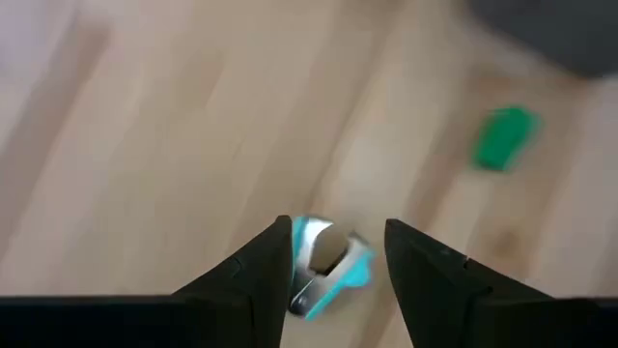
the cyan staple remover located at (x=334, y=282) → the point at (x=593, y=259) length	16.9cm
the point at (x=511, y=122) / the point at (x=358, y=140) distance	9.1cm
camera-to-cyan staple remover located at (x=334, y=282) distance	16.9cm
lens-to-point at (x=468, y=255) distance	19.0cm
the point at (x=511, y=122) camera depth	18.5cm
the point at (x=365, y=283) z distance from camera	17.2cm
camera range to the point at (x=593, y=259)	19.7cm
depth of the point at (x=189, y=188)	17.8cm
